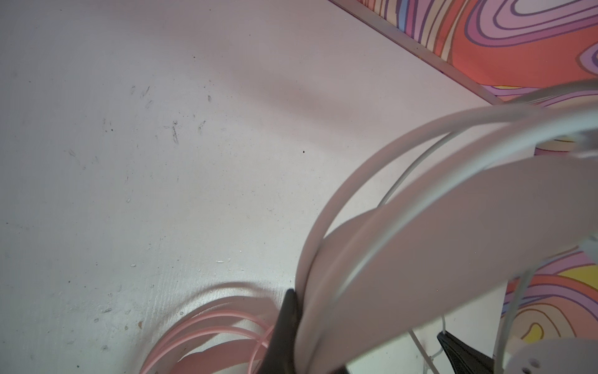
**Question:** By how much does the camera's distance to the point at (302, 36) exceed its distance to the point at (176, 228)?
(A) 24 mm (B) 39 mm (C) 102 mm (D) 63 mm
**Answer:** (B)

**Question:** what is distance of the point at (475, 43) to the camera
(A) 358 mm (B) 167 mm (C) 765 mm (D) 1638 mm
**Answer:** (A)

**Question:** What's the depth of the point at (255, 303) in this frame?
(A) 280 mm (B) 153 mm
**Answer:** (A)

